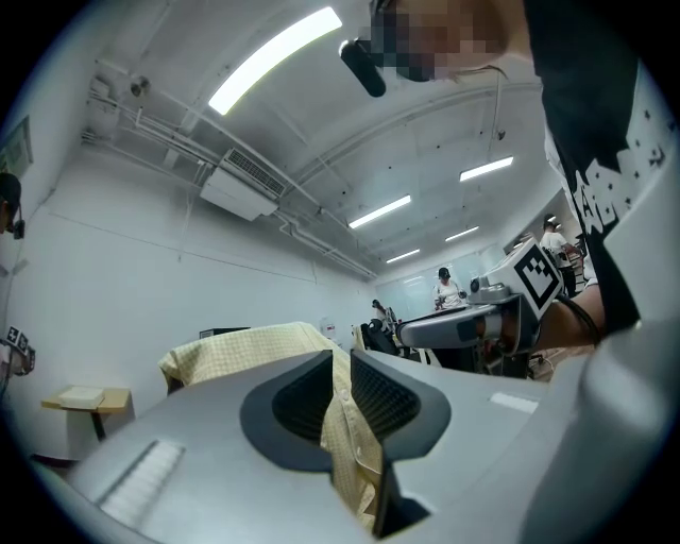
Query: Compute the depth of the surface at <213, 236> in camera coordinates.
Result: It's about 183.8 cm away.
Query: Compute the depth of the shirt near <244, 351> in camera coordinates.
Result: It's about 17.4 cm away.
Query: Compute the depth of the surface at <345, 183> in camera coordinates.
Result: It's about 294.6 cm away.
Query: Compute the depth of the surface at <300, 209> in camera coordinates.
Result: It's about 309.5 cm away.
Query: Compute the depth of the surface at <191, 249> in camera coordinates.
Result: It's about 153.5 cm away.
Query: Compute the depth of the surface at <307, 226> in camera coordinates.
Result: It's about 367.0 cm away.
